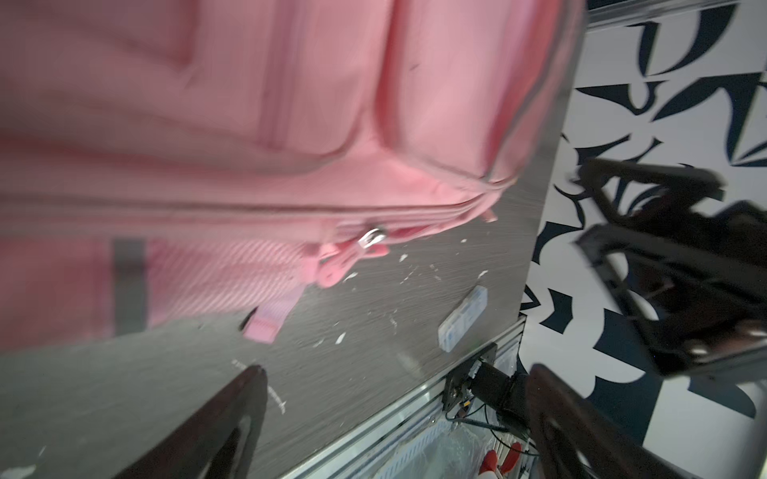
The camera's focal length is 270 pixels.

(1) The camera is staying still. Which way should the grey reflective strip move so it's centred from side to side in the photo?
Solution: right
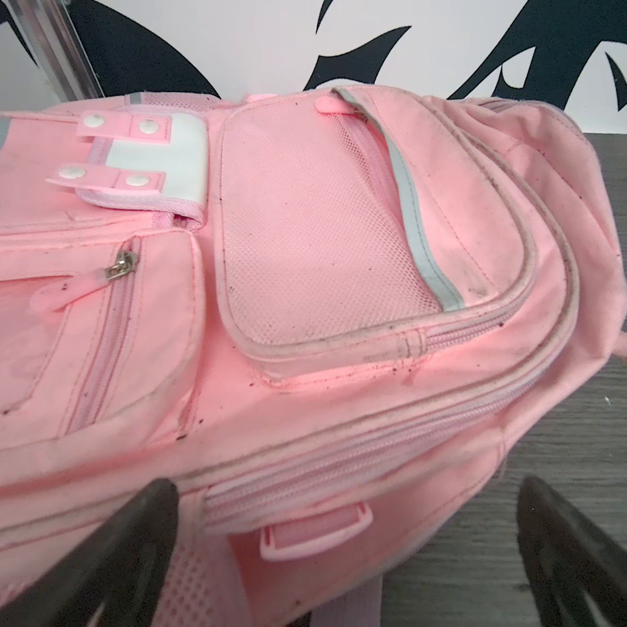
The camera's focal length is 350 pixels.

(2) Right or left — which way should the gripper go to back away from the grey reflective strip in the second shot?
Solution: left
